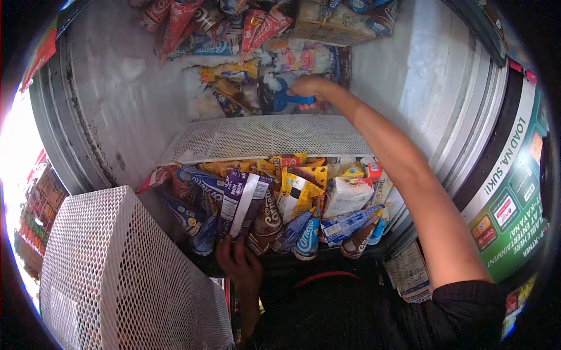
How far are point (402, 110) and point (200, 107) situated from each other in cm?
59.1

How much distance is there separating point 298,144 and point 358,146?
14.0 centimetres

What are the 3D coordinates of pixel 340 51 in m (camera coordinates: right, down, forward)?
(0.191, -0.399, 0.442)

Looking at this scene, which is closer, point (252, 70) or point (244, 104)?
point (252, 70)

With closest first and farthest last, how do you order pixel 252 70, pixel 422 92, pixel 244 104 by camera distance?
pixel 422 92
pixel 252 70
pixel 244 104

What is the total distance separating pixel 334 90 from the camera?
284 millimetres

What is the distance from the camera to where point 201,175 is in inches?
11.36

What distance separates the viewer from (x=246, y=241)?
0.33 metres

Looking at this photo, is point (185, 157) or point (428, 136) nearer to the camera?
point (428, 136)

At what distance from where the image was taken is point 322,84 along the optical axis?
0.964 feet

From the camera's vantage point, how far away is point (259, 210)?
0.29 metres

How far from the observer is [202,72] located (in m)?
0.44

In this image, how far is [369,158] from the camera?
0.34m

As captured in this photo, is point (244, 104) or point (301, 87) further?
point (244, 104)

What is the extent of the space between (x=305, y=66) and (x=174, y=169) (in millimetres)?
500

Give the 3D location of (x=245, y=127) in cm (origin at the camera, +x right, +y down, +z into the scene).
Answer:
(-8.5, -12.3, 42.5)

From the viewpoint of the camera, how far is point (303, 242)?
348mm

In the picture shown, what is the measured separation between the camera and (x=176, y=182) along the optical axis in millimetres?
303

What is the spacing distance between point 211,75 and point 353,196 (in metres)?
0.50

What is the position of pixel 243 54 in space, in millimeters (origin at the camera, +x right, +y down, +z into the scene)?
(-91, -302, 359)

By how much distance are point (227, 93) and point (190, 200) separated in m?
0.32

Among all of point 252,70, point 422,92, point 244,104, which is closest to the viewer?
point 422,92

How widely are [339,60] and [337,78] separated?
0.218ft
